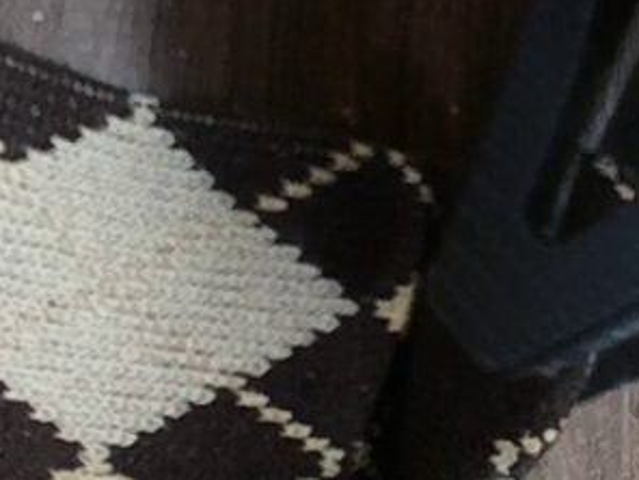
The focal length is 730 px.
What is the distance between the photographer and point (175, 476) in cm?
7.8

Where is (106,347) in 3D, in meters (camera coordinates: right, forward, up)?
(-0.022, 0.074, -0.011)

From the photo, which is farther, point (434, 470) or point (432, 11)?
point (432, 11)

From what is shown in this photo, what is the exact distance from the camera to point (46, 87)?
72 mm

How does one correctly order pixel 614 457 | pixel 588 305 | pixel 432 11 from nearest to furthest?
pixel 588 305 < pixel 432 11 < pixel 614 457

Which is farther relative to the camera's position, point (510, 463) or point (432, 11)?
point (432, 11)

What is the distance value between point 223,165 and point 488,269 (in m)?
0.031

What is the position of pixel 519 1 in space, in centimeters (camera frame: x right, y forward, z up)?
(3.4, 11.6, 4.1)

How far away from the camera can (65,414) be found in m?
0.072

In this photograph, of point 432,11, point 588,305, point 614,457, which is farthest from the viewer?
point 614,457

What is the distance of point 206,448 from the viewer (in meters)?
0.079

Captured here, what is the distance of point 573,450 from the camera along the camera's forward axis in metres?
0.128

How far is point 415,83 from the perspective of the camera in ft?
0.341

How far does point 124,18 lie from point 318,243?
0.114 ft

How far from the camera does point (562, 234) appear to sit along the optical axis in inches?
2.86

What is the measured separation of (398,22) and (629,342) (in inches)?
2.20

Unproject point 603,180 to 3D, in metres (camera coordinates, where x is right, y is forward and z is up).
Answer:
(0.031, 0.076, 0.006)

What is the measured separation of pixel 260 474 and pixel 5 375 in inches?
1.21

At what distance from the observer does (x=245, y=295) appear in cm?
8.1

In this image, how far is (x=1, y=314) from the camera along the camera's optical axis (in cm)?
6.8

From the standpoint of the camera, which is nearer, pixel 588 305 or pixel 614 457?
pixel 588 305

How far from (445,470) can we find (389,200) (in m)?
0.034
